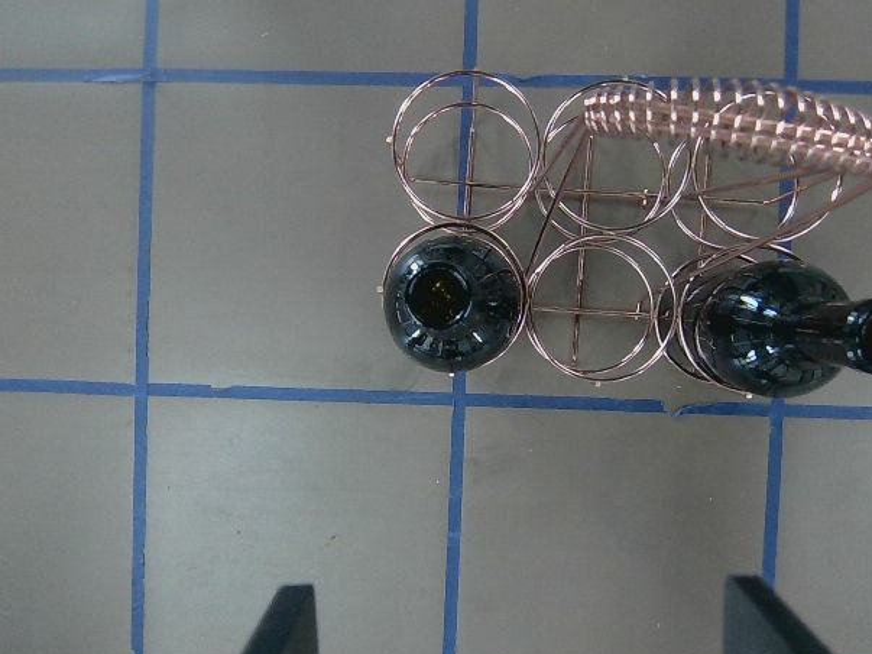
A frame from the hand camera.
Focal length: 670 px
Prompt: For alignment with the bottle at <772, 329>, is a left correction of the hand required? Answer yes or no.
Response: no

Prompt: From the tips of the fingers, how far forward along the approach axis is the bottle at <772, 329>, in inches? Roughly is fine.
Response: about 6 inches

